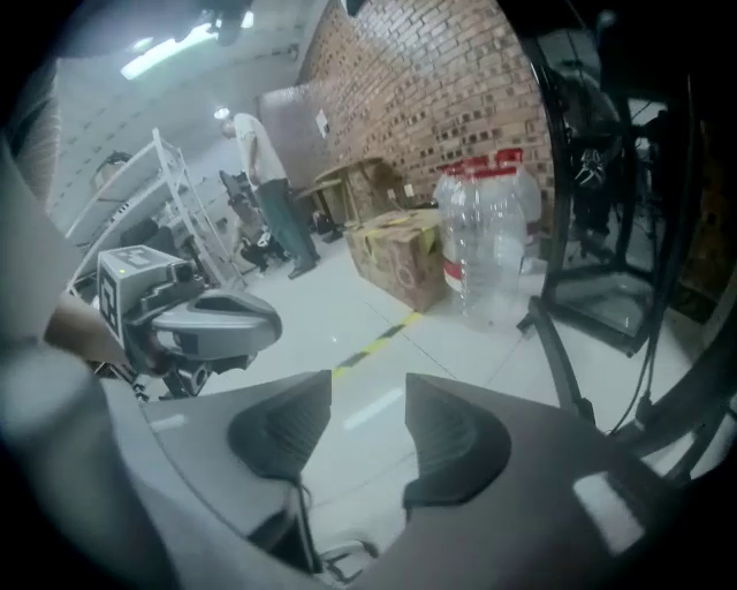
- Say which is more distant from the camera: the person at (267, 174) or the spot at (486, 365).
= person at (267, 174)
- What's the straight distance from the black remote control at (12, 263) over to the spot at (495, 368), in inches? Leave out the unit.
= Black remote control not visible.
